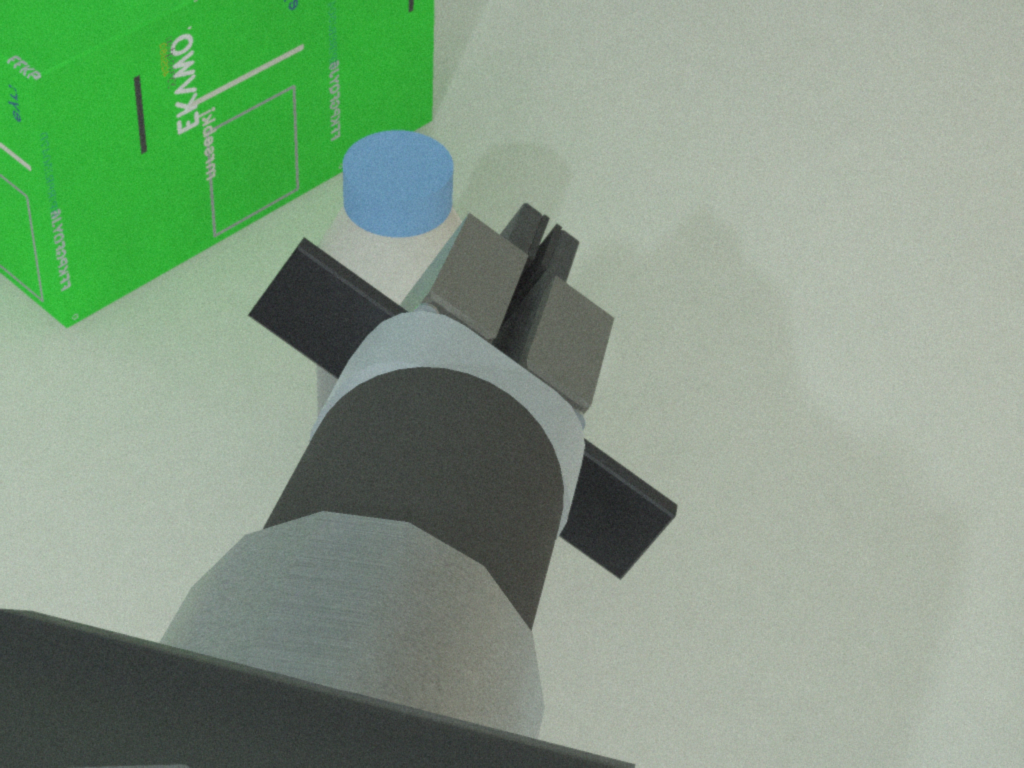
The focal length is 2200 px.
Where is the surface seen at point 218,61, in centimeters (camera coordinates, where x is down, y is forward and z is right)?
(-10.2, 69.4, -9.2)

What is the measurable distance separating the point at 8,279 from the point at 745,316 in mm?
243

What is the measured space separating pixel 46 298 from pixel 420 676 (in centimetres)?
45.5

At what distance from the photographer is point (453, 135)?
0.79 m

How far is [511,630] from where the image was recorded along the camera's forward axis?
0.31 meters

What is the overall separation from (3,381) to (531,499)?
37.4 centimetres

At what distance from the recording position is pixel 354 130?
2.506 feet

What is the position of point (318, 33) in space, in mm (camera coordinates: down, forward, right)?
(-115, 722, -63)

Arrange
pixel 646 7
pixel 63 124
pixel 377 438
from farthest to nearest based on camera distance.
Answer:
1. pixel 646 7
2. pixel 63 124
3. pixel 377 438

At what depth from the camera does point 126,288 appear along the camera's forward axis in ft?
2.37

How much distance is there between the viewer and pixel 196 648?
285 mm

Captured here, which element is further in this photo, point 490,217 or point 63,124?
point 490,217

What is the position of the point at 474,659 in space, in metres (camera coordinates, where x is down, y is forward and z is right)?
(0.037, 0.295, -0.005)

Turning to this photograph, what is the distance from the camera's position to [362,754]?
244mm

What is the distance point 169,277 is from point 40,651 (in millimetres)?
485

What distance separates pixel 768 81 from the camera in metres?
0.82

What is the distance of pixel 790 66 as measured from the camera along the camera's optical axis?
82.7 cm

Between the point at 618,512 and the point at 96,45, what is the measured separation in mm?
302

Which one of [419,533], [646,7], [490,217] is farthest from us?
[646,7]

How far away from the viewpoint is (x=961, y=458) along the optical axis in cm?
68.6

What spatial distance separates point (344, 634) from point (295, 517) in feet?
0.17

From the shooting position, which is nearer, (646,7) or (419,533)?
(419,533)

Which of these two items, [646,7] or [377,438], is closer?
[377,438]
